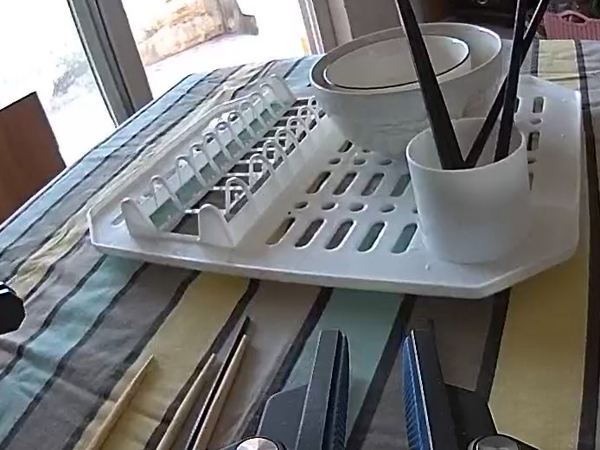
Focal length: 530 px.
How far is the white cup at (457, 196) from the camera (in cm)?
29.5
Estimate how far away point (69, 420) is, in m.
0.261
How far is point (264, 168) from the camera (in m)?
0.447
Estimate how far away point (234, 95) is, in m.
0.649
